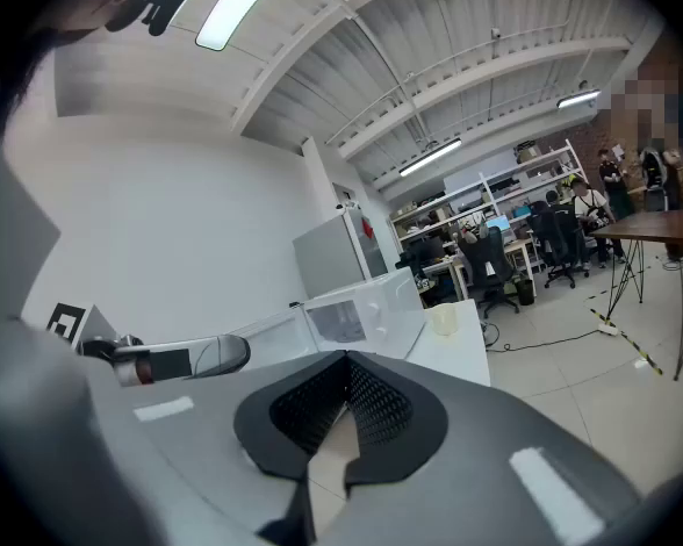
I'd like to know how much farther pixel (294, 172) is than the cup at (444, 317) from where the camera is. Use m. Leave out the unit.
1.15
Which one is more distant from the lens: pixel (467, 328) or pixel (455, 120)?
pixel (455, 120)
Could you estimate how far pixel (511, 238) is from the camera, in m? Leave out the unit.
1.60
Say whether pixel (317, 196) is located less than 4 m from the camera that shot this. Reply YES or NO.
YES.
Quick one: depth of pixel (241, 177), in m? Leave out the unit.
1.15
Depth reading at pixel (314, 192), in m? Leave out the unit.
1.77
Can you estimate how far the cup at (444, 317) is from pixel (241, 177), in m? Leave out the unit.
1.55
